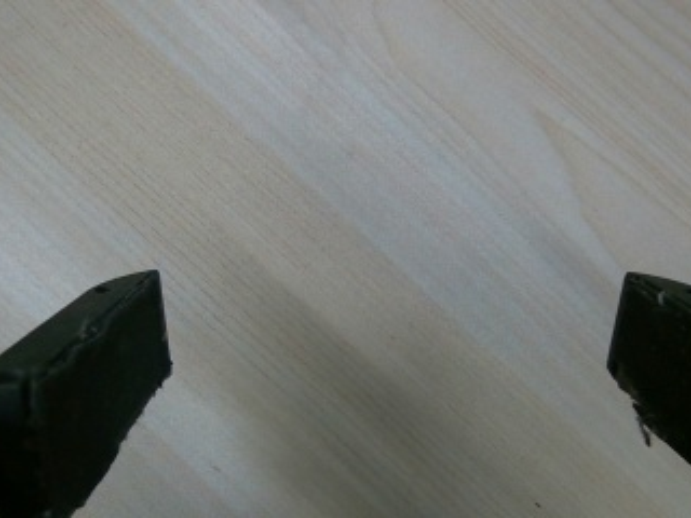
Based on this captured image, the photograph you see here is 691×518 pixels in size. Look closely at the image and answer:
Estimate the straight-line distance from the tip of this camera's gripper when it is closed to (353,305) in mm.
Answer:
27

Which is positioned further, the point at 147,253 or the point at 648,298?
the point at 147,253

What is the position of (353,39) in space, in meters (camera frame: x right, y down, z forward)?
(0.002, -0.070, 0.150)

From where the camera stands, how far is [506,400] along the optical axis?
0.138 metres

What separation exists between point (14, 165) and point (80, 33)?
1.78 inches

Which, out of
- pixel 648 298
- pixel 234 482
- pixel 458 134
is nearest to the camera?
pixel 648 298

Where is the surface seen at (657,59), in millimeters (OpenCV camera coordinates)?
(107, -68, 159)

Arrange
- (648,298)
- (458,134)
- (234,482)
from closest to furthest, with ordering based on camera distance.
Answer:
(648,298) → (234,482) → (458,134)

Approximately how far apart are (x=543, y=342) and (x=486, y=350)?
0.018 meters

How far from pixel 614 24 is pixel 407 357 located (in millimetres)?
134

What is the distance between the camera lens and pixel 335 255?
0.457 ft

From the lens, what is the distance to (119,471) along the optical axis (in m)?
0.126

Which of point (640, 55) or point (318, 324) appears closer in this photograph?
point (318, 324)

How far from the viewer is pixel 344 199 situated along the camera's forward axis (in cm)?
14.2

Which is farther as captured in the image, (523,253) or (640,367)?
(523,253)

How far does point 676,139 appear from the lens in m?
0.155

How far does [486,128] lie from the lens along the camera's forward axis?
0.491 feet

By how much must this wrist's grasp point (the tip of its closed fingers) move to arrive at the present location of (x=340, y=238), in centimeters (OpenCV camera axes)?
(-1.1, -1.3, 2.8)

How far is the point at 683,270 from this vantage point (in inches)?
5.85

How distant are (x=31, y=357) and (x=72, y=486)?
1.9 centimetres

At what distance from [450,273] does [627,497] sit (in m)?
0.084

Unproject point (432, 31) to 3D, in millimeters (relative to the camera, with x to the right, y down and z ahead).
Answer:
(29, -75, 153)

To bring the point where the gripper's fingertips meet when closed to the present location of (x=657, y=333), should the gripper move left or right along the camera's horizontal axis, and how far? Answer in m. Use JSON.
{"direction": "right", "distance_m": 0.043}

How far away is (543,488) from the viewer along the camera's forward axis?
13.5cm

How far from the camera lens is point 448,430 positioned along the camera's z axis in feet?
0.442

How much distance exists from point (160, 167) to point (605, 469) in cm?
15.9

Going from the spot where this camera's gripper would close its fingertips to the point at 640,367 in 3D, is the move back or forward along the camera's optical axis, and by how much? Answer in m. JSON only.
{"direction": "back", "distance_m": 0.029}
